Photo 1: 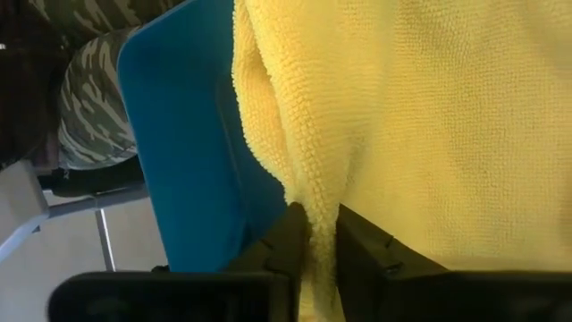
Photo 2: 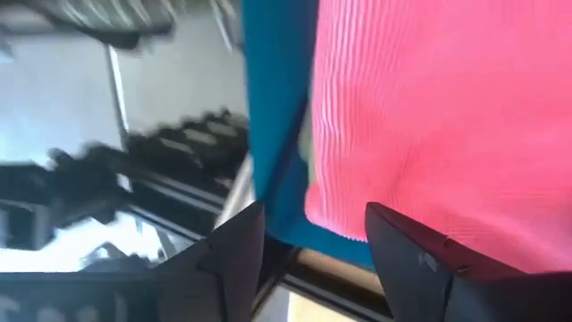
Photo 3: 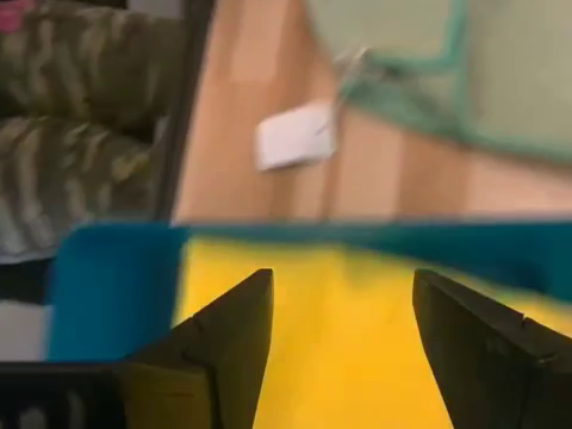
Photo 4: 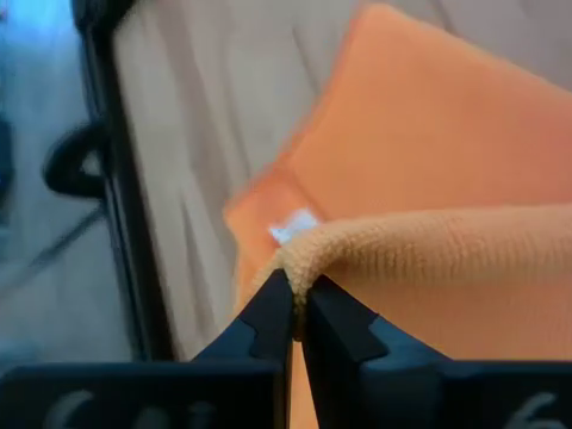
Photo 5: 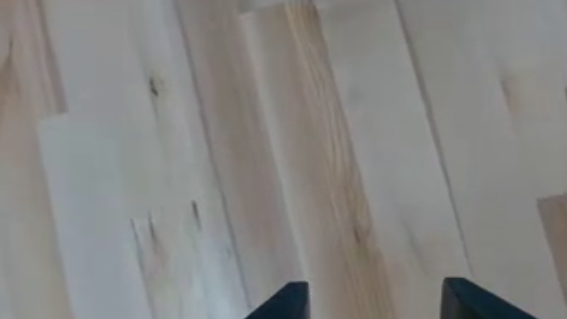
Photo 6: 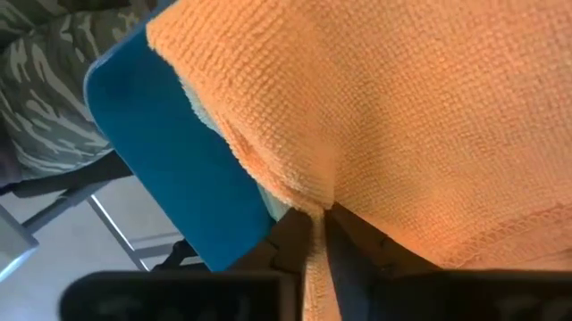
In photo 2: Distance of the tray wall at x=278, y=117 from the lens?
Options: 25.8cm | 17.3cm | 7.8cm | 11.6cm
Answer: 17.3cm
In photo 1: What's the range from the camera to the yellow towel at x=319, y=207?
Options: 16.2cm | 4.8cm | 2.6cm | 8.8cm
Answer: 8.8cm
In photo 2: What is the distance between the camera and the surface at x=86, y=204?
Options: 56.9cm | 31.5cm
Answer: 31.5cm
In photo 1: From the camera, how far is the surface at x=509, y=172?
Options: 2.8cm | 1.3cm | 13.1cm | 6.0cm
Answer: 13.1cm
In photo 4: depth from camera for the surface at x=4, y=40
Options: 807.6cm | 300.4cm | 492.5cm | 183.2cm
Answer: 300.4cm
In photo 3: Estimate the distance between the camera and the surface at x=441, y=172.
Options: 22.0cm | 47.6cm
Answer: 22.0cm
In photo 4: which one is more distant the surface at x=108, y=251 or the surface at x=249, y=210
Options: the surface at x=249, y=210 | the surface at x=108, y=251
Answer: the surface at x=108, y=251
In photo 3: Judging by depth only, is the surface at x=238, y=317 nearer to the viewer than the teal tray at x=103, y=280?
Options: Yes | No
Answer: Yes
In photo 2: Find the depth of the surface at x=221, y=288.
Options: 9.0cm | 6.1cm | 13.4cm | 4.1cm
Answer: 6.1cm
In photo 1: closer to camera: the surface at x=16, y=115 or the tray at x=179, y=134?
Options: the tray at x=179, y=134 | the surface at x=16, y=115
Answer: the tray at x=179, y=134
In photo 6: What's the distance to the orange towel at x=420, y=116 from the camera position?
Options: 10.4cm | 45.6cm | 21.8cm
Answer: 10.4cm
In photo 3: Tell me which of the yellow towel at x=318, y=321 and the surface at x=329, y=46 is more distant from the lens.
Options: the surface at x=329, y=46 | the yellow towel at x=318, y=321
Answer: the surface at x=329, y=46
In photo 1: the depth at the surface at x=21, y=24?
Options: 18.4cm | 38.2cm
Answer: 38.2cm
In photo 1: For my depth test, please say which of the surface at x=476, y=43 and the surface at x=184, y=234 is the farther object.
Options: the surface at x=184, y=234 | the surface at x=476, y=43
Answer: the surface at x=184, y=234
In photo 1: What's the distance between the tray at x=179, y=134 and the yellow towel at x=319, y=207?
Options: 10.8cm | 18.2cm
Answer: 10.8cm
